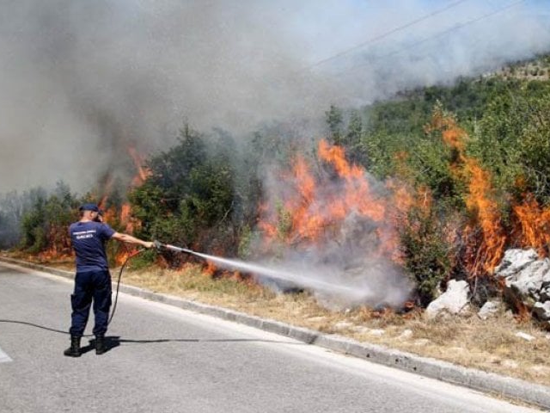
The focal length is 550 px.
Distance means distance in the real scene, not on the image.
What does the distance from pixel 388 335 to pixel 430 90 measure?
39.3m

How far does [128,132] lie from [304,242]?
357 inches

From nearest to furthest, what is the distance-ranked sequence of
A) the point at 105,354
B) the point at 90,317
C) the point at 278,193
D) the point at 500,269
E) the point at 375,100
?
the point at 105,354, the point at 500,269, the point at 90,317, the point at 278,193, the point at 375,100

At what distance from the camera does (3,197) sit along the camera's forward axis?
3147 cm

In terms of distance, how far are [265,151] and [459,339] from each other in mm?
6166

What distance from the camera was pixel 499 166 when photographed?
23.3 feet

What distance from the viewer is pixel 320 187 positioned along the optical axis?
29.8ft

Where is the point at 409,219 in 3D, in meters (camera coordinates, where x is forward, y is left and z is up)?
(6.74, -1.64, -0.16)

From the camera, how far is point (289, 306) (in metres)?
7.63

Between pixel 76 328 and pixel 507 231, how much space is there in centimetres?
490

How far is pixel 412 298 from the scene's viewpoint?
6.70 meters

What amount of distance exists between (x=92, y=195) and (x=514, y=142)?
563 inches

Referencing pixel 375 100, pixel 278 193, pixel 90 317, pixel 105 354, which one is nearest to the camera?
pixel 105 354

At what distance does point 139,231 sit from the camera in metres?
12.5

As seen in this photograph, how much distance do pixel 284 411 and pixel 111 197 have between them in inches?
582

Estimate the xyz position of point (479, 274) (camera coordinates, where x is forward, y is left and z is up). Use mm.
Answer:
(6531, -2412, -797)

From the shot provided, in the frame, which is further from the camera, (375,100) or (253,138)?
(375,100)

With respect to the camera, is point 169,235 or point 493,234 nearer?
point 493,234

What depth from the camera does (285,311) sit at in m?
7.37

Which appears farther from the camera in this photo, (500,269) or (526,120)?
(526,120)

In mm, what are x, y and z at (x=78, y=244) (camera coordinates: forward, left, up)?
(5220, 1866, -363)

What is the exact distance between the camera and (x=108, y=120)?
16165mm

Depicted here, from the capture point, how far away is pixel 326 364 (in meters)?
5.01
